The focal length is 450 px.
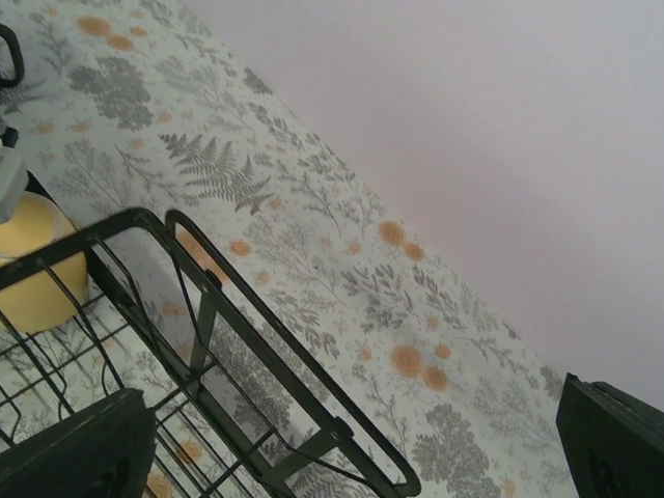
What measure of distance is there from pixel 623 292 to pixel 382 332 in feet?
0.89

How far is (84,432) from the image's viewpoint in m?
0.08

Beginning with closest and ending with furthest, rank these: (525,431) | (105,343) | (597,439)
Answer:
(597,439), (105,343), (525,431)

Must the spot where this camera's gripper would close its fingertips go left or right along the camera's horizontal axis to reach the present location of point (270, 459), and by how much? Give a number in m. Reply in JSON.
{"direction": "left", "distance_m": 0.057}

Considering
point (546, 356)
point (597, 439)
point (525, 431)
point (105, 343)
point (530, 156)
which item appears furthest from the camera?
point (546, 356)

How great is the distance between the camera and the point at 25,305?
35.3 cm

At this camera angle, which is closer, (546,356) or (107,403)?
(107,403)

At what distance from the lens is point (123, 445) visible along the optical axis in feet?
0.29

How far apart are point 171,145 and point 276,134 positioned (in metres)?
0.14

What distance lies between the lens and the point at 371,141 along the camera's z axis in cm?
60.3

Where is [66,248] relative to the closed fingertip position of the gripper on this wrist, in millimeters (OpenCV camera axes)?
(-126, -35, 111)

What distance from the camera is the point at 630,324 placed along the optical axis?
0.48 m

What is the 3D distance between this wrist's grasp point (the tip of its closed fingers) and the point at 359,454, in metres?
0.13

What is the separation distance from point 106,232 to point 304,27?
46.5cm

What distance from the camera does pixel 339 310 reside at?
0.53 meters

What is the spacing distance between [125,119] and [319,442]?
0.49 metres

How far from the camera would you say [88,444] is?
0.08m

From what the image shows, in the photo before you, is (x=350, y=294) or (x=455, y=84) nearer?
(x=455, y=84)

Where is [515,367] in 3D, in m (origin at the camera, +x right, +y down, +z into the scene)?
(0.240, 0.156, 0.568)

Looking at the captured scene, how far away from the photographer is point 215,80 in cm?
65.1

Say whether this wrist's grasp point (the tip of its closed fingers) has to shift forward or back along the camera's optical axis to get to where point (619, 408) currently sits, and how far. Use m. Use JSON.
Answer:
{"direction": "back", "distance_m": 0.018}

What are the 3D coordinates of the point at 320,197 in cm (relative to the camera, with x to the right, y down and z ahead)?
(-1.5, -6.9, 60.4)

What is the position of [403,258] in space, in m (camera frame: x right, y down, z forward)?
(0.097, 0.013, 0.599)

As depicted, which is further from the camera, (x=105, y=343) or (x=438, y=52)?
(x=438, y=52)

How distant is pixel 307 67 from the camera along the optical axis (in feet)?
2.02

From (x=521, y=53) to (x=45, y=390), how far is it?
52.6cm

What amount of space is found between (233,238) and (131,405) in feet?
1.46
